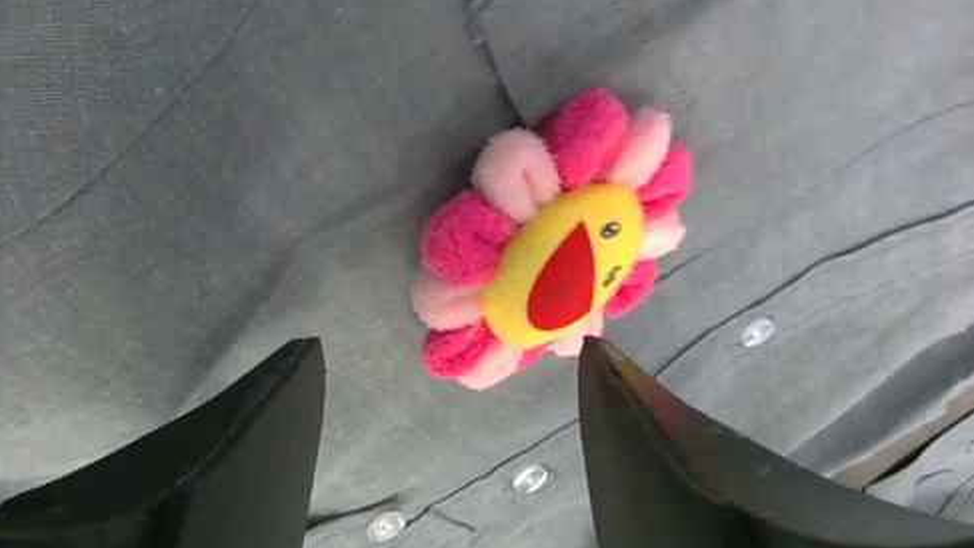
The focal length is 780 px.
- If the image were rotated 180 degrees in its own plane, which side of the brooch @ (557,267) would the chest pocket @ (751,29) be on, left or right?
1. right 2. left
- 2
- If the chest pocket @ (751,29) were pushed to the right in the image, would it end up nearer the photo's centre?
1. no 2. yes
- 1
